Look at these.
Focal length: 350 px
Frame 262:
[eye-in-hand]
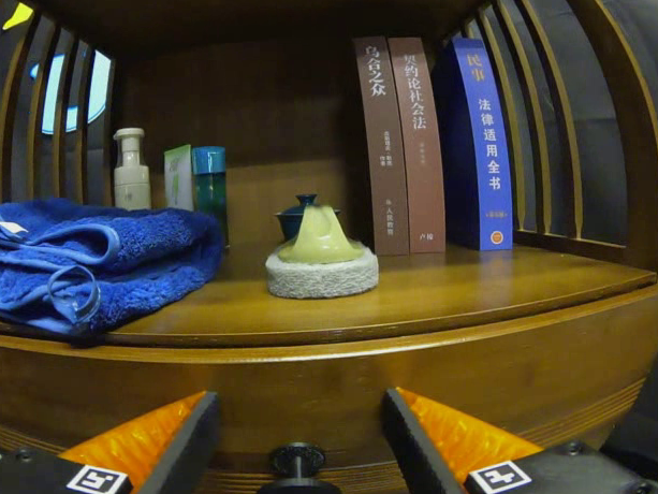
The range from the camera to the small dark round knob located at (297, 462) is 12.4 cm.
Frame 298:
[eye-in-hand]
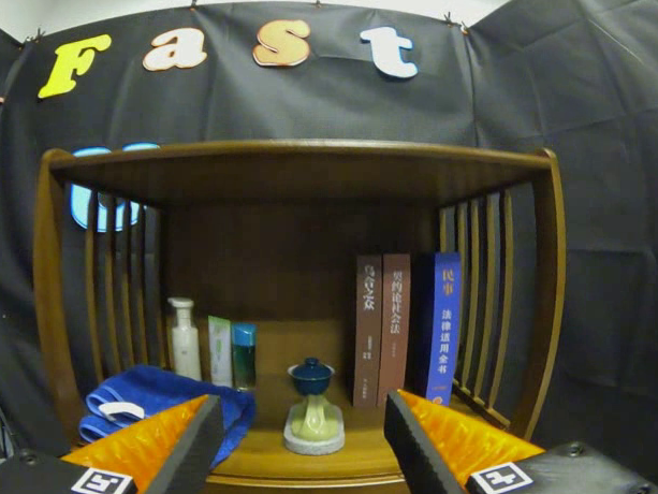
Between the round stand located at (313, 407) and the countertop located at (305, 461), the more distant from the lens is the round stand.
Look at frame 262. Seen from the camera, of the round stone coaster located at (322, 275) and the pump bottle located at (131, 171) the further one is the pump bottle.
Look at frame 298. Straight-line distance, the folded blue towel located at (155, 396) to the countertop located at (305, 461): 20.2 cm.
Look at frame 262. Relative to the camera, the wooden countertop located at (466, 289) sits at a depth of 20.0 cm.
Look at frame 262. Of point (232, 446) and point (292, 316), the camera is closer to point (232, 446).
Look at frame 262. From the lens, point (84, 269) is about 13.2 cm away.
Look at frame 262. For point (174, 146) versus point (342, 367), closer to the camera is point (342, 367).
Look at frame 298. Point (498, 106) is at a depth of 103.0 cm.
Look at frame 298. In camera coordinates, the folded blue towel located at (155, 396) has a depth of 35.6 cm.
